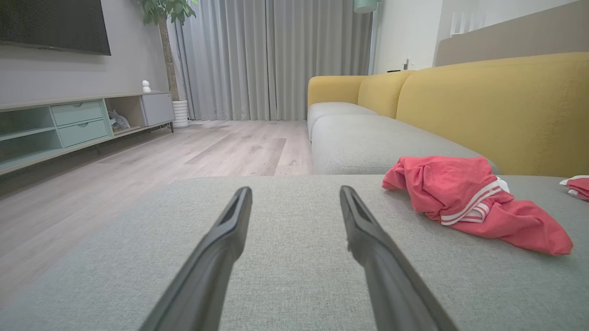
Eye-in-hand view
Operator: Work out how far the spot at pixel column 215, row 149 is from the camera's viewpoint.
(a) 46.3 cm
(b) 98.8 cm
(c) 21.7 cm
(d) 210.8 cm
Robot: d
Operator: Give the 3D distance separating the spot at pixel column 327, row 16 and the spot at pixel column 541, row 305.
(a) 1089.0 cm
(b) 393.8 cm
(c) 654.9 cm
Robot: b
Operator: Estimate the distance that separates the spot at pixel column 500, row 37 and the spot at pixel column 215, row 149.
(a) 212.3 cm
(b) 402.2 cm
Robot: a
Operator: I want to know how far the spot at pixel column 485, row 70 is from the camera.
(a) 18.5 cm
(b) 85.9 cm
(c) 39.9 cm
(d) 185.2 cm
Robot: b
Operator: I need to know: is the spot at pixel column 287, row 68 nearer the camera than the spot at pixel column 500, row 37 is?
(a) Yes
(b) No
Robot: b
Operator: Tell me the distance between the spot at pixel column 485, row 70 and the spot at pixel column 390, row 177.
(a) 86.7 cm
(b) 48.9 cm
(c) 27.6 cm
Robot: a
